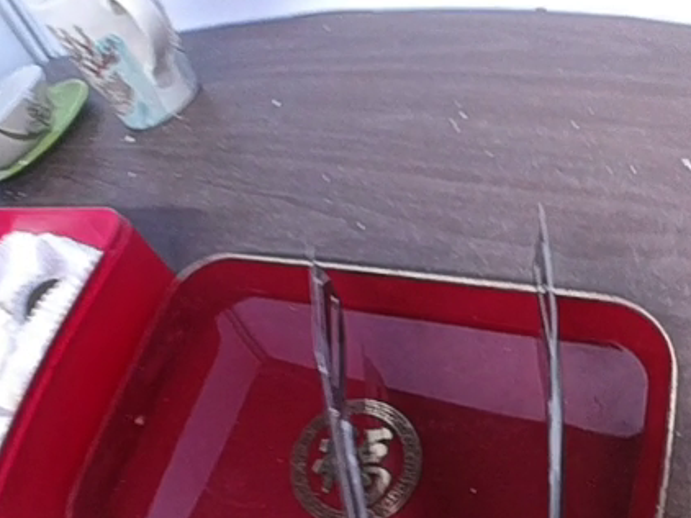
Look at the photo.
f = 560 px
- What's the camera's distance to the spot at (45, 312) in inches?
- Around 11.6 in.
- What depth would a depth sensor at the camera report for the empty red tray at (650, 458) in inches?
- Around 6.9 in.
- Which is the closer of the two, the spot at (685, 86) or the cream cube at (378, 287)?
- Not visible.
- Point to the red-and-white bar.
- Not in this picture.
- how far is it the spot at (675, 46) to the spot at (90, 389)
Measure in inches.
- Around 16.4 in.
